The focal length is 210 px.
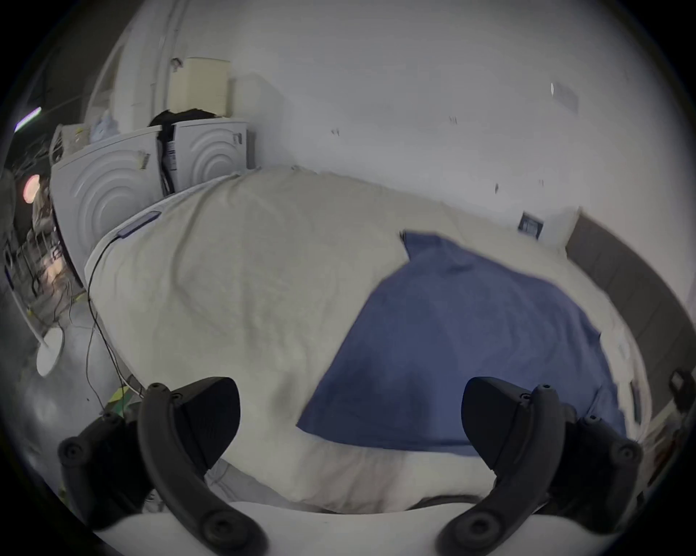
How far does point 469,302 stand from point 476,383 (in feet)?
1.012

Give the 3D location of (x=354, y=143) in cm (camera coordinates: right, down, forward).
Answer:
(3.7, -79.3, 104.0)

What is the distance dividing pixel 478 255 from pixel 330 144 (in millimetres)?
1066

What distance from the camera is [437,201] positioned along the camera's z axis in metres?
0.982

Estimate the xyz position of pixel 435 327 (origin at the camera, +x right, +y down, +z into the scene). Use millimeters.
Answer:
(128, 71, 282)

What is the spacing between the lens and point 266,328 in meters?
0.244

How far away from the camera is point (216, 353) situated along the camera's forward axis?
8.03 inches

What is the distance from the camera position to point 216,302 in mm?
260

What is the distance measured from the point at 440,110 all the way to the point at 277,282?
46.56 inches

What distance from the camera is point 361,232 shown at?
478 millimetres

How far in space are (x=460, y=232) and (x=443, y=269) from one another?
335 mm

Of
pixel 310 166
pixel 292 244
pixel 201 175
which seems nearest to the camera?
pixel 292 244

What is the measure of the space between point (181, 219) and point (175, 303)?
0.344 metres

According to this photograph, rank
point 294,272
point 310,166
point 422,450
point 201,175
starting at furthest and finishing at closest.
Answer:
point 310,166 → point 201,175 → point 294,272 → point 422,450

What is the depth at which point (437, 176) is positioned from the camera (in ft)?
3.286

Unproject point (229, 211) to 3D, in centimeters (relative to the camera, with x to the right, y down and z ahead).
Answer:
(-33.0, -18.7, 49.3)

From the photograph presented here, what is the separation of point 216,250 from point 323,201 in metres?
0.380

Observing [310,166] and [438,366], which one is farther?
[310,166]

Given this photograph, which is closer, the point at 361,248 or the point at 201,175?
the point at 361,248

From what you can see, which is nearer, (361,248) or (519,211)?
(361,248)

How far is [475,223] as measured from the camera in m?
0.795

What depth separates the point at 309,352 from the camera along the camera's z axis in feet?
0.754

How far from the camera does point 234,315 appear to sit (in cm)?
24.9
